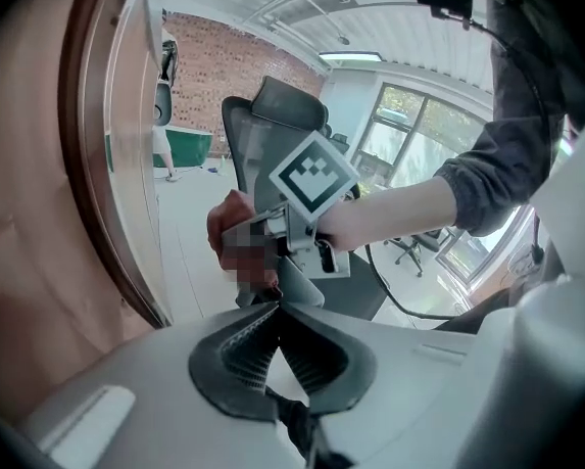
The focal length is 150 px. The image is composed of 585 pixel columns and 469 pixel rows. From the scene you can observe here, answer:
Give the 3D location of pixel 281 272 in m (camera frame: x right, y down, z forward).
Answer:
(-0.016, 0.055, 0.222)

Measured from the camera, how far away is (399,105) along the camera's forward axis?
7.378 feet

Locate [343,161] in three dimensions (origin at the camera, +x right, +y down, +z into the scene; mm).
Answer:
(47, -66, 130)

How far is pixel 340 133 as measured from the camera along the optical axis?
3.027 m

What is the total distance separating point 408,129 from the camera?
2.297 meters

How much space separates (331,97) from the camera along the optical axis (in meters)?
2.906

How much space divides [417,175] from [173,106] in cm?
447.1

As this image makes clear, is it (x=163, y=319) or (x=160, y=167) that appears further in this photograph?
(x=160, y=167)

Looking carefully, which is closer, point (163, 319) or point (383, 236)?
point (383, 236)

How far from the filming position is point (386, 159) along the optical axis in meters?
2.768

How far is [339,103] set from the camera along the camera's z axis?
9.299 ft

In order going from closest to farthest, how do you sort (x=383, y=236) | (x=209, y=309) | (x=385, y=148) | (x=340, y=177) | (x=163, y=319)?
1. (x=340, y=177)
2. (x=383, y=236)
3. (x=163, y=319)
4. (x=209, y=309)
5. (x=385, y=148)

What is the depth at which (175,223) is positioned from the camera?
3.473ft

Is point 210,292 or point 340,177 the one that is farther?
point 210,292

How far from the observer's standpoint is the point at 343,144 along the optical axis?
2.893 metres

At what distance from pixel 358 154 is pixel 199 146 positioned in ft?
10.494

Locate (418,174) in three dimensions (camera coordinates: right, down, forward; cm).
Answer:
(243.1, -112.5, 242.4)

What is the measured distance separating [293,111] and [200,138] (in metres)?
2.151

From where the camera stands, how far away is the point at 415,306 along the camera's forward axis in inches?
52.49

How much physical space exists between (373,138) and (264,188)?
11.450ft

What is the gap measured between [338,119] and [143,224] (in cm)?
399.2

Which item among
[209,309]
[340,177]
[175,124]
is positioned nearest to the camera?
[340,177]

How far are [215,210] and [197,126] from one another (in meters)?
3.052
